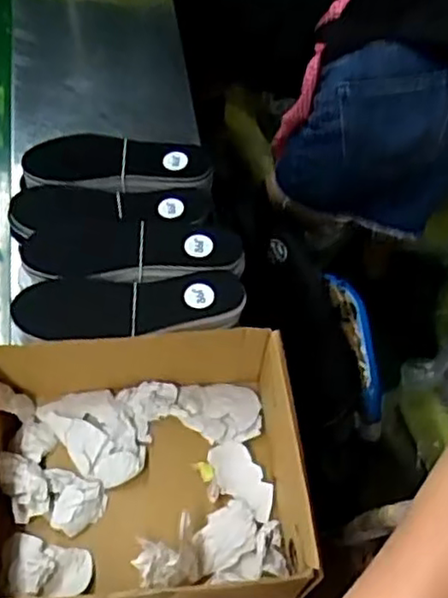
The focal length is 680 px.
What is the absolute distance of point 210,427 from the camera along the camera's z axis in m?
0.63

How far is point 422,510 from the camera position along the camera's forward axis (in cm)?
39.3

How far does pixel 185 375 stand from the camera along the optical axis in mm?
646

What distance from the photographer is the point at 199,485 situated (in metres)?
0.59

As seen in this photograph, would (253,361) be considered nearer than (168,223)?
Yes

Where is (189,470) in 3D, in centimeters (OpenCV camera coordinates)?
(-3.2, 15.6, 60.6)

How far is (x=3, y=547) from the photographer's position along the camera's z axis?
54.3 cm

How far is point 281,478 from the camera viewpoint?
576 mm

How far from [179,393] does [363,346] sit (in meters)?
0.42

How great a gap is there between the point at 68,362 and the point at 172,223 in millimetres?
189

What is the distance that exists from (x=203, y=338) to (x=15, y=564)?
10.01 inches

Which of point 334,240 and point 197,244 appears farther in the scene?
point 334,240

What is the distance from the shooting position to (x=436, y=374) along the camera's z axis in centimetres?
126.9

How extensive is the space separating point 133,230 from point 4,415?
21.6cm

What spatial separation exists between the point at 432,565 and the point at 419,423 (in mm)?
935

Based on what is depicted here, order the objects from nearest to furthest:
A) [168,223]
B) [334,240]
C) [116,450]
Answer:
[116,450], [168,223], [334,240]

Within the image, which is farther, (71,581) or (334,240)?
(334,240)

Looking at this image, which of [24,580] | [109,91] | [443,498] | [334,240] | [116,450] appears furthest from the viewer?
[334,240]

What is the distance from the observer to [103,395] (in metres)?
0.64

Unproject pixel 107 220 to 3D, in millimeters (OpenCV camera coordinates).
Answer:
(-119, -79, 688)

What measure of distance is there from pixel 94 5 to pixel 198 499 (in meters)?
0.85

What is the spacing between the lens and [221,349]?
616 millimetres

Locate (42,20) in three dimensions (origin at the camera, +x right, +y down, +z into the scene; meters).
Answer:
(-0.277, -0.417, 1.043)
